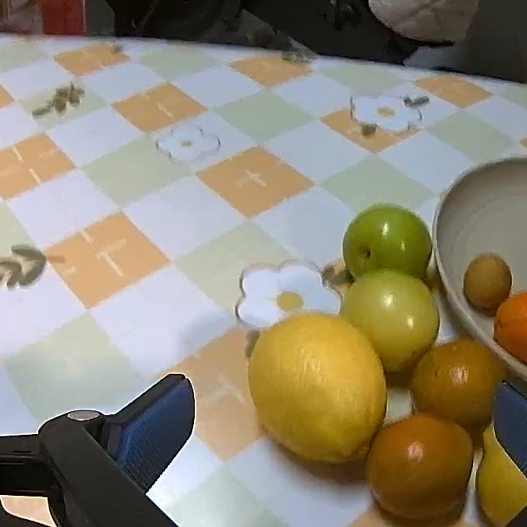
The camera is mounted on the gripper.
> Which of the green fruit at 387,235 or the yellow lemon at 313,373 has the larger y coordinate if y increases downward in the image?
the yellow lemon
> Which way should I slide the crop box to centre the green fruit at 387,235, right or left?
right
